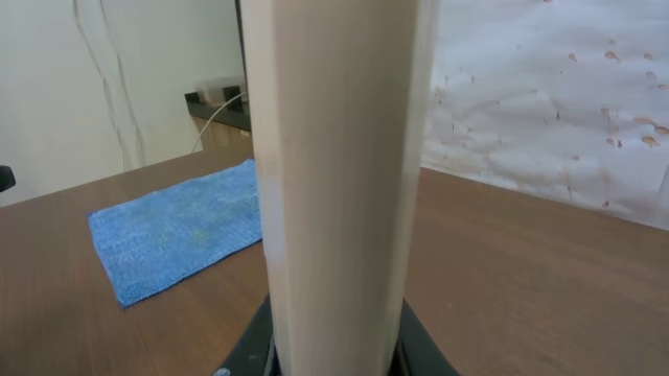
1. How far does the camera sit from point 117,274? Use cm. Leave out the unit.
40
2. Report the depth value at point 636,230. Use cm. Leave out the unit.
38
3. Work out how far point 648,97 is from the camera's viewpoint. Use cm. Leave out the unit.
35
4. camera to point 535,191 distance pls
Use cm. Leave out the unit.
47
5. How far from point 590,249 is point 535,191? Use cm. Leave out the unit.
13
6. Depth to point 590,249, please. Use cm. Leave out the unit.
35
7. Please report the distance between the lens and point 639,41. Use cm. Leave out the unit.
35
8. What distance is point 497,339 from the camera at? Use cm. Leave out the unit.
27
